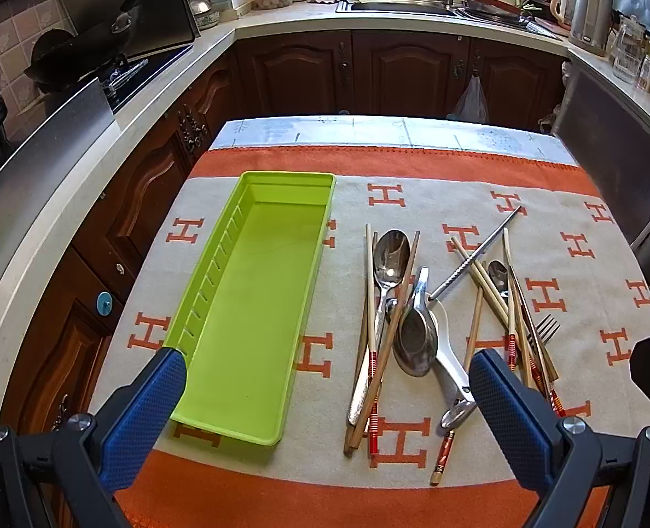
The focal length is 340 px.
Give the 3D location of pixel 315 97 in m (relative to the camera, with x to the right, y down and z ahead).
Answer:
(-0.031, -0.534, 0.992)

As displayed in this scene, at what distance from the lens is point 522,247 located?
0.36m

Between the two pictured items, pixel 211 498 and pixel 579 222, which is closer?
pixel 211 498

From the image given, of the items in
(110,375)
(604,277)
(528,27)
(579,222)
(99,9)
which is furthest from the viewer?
(528,27)

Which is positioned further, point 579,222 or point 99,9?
point 99,9

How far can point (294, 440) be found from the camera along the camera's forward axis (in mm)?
255

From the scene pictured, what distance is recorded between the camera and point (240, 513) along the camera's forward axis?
0.704 ft

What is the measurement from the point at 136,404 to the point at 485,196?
17.92 inches

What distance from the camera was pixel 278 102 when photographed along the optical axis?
1.01 m

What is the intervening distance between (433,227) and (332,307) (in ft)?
0.53

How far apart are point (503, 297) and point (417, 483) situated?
0.669 ft

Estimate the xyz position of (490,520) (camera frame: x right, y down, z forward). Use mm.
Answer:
(136, 212, 192)

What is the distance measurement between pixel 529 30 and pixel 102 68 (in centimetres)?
128.5

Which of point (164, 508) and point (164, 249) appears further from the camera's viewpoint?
point (164, 249)

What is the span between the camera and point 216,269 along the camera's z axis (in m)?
0.35

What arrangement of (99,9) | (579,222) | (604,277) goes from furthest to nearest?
(99,9) > (579,222) > (604,277)

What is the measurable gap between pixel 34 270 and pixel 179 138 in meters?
0.45

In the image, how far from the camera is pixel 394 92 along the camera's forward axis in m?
0.96

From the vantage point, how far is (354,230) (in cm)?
39.3

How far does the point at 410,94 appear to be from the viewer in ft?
3.14

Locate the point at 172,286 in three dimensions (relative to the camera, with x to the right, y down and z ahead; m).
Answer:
(-0.176, 0.027, 0.361)

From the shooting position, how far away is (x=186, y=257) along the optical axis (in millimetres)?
385

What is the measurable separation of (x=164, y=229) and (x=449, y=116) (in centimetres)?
96.4
